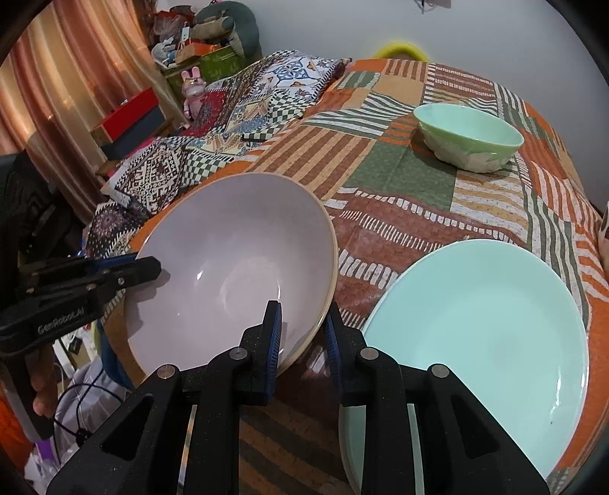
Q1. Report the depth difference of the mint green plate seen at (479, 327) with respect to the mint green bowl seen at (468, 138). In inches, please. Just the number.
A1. -2.0

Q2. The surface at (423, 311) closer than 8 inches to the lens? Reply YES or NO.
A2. YES

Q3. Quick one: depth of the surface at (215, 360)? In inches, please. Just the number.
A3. 2.9

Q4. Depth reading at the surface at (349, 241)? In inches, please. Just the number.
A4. 7.0

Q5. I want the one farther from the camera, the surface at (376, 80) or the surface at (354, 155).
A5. surface at (376, 80)

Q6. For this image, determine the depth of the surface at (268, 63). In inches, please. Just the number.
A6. 23.7

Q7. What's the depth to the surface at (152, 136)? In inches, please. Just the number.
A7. 27.7

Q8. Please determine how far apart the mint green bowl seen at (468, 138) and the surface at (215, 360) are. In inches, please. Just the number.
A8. 10.0

